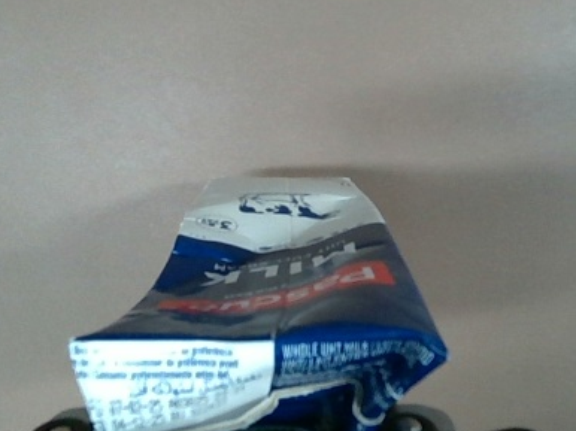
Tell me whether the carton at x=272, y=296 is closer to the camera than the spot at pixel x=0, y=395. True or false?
True
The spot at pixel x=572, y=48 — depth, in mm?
322 mm or so.
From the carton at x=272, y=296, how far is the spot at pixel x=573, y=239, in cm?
Roughly 27.1 cm in a straight line.
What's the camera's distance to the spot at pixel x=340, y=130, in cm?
33.4 cm, roughly.
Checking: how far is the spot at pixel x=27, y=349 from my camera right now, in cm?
I'd say 36.0 cm.
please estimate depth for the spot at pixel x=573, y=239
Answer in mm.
Approximately 340 mm.
